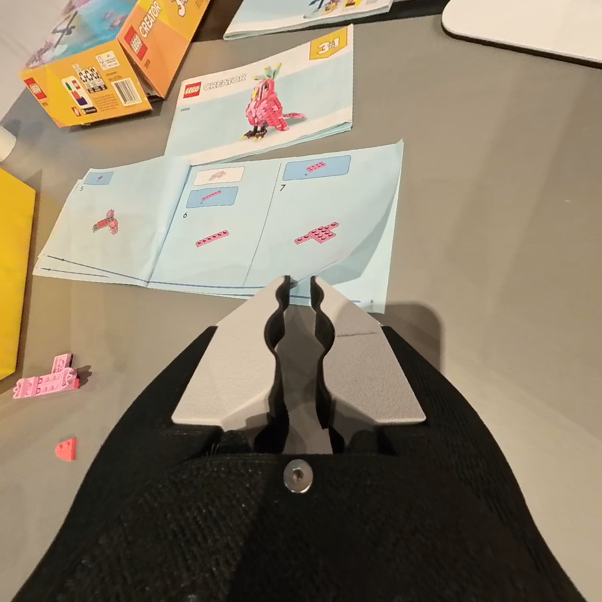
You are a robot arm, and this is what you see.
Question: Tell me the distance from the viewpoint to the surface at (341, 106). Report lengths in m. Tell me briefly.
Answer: 0.207 m from the camera.

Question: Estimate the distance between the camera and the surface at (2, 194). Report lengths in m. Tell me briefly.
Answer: Roughly 0.303 m from the viewpoint.

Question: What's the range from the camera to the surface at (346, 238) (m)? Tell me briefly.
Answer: About 0.173 m from the camera.

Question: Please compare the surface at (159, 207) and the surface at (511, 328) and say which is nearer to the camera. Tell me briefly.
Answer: That's the surface at (511, 328).

